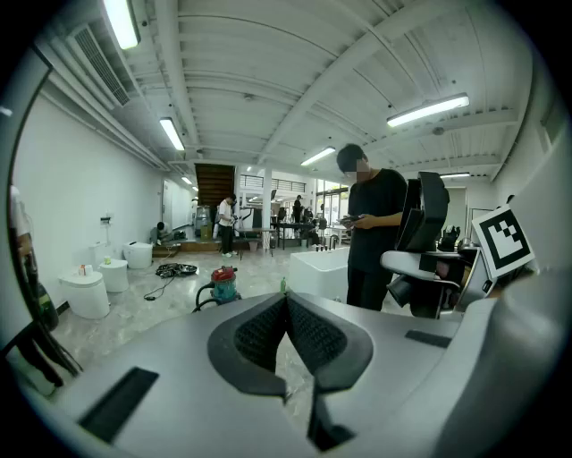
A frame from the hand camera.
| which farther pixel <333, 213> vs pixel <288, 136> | Pixel <333, 213> |
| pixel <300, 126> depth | 2.3 m |
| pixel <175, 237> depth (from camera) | 3.4 m |
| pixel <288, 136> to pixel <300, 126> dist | 0.4 m |
